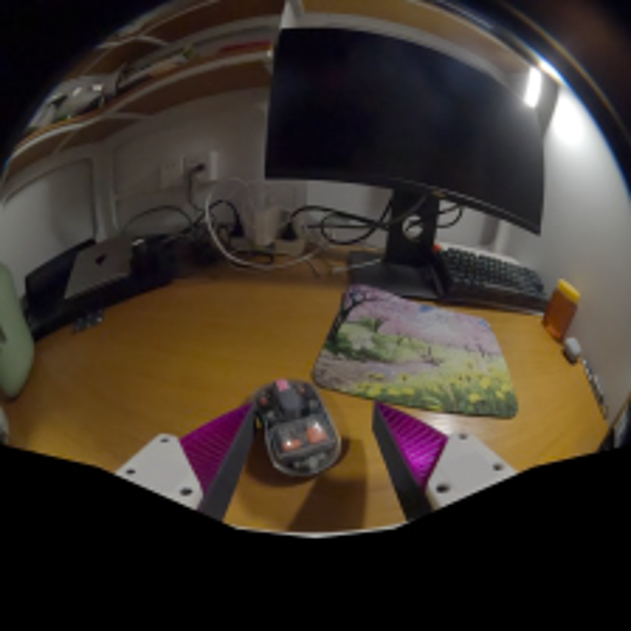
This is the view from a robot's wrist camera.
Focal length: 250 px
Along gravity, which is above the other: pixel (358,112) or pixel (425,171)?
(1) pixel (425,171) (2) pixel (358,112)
2
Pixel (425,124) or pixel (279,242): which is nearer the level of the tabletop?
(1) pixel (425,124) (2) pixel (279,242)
2
